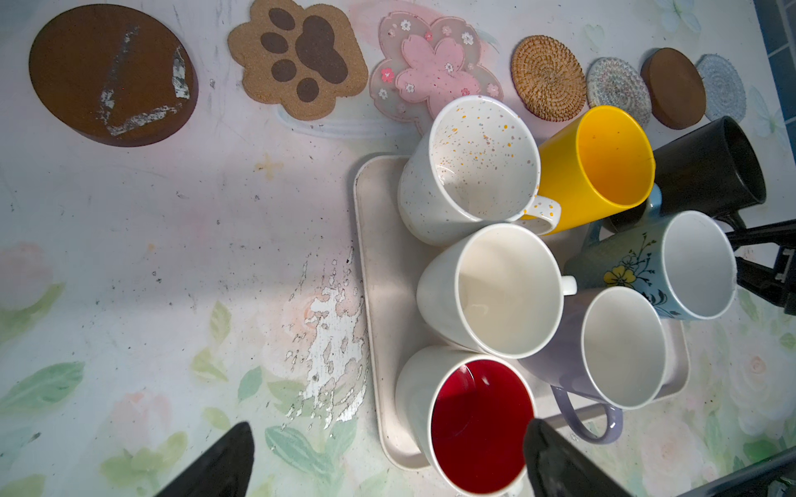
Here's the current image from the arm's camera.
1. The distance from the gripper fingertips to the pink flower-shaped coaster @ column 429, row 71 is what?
Distance is 325 mm.
